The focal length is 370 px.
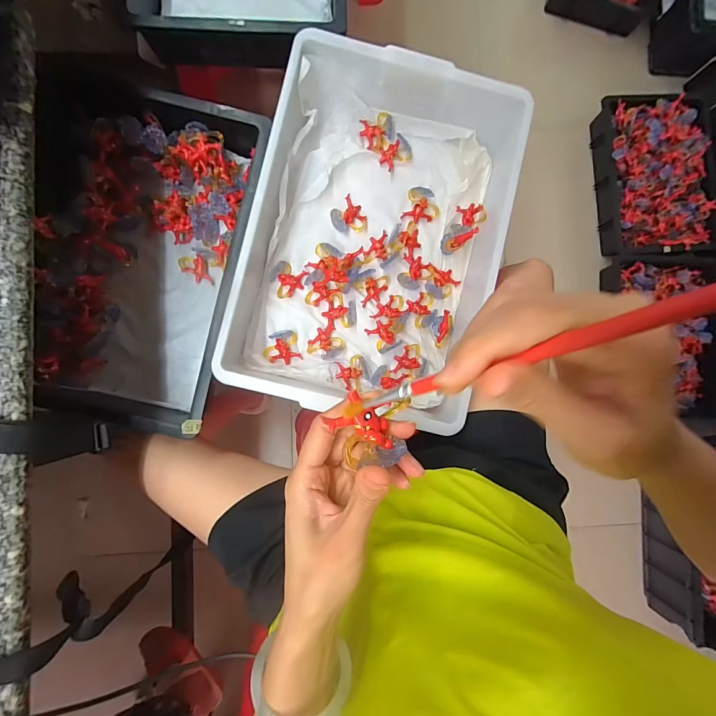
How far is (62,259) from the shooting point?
53.5cm

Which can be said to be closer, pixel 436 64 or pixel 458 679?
pixel 458 679

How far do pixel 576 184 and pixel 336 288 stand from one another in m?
1.022

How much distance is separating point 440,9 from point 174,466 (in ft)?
4.905

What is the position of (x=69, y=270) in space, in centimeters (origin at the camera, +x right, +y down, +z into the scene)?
(-41.8, -12.6, 53.3)

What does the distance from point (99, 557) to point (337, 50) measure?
1365 millimetres

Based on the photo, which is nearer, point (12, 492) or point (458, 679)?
point (458, 679)

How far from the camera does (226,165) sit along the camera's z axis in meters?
0.546

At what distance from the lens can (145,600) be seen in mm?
1302

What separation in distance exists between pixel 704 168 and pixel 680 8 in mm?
527

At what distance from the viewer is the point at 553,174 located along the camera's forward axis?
117.6 cm

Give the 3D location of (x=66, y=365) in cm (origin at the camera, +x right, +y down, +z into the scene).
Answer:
(-43.1, 1.1, 54.5)

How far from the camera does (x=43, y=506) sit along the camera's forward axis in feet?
3.143

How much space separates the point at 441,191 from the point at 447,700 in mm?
623

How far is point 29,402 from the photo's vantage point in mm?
336

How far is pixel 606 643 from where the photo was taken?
0.614 ft

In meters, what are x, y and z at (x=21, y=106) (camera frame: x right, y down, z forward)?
(-0.313, -0.235, 0.343)

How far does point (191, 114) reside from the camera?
53.2 centimetres

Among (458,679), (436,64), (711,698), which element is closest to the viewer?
(711,698)

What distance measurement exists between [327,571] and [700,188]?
1.513m

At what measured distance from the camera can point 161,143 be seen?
0.531 m

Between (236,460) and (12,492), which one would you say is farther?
(236,460)

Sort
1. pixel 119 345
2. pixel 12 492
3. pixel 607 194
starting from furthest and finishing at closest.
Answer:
pixel 607 194, pixel 119 345, pixel 12 492
